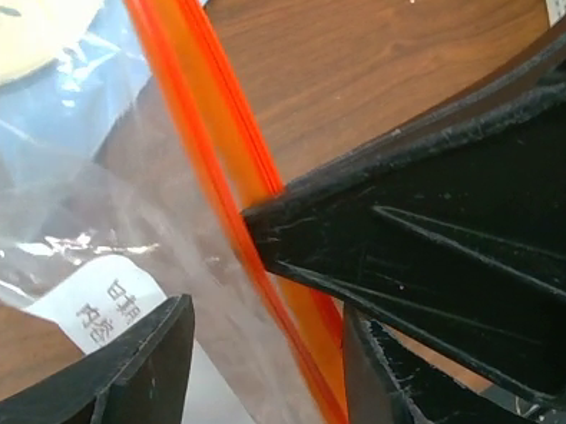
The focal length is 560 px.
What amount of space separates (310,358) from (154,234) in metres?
0.220

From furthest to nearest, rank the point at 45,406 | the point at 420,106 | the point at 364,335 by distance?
the point at 420,106 → the point at 364,335 → the point at 45,406

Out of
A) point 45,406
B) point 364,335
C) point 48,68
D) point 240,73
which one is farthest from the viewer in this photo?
point 240,73

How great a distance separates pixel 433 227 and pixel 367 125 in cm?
30.0

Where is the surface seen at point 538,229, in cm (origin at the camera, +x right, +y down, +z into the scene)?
(5.1, 0.4, 11.0)

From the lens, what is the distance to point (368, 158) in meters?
0.118

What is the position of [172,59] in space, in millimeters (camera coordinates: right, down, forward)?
(-24, -34, 125)

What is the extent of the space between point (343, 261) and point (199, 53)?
0.185 feet

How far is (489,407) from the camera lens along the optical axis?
0.263ft

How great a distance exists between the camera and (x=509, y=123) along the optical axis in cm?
9.8

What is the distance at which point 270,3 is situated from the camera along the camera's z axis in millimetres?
407

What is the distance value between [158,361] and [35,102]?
291 millimetres

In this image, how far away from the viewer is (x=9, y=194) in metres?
0.333

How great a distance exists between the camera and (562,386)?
0.109 m

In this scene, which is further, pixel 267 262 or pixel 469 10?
pixel 469 10

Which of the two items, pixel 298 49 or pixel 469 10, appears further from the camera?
pixel 469 10

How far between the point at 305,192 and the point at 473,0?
0.400m

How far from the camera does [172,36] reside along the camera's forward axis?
0.124 meters

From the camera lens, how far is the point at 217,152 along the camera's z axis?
130 mm

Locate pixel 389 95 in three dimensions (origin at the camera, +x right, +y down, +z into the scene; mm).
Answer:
(79, -87, 416)

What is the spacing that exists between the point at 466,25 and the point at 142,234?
302mm

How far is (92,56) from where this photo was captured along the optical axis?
1.189 feet

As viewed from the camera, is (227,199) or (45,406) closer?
(45,406)
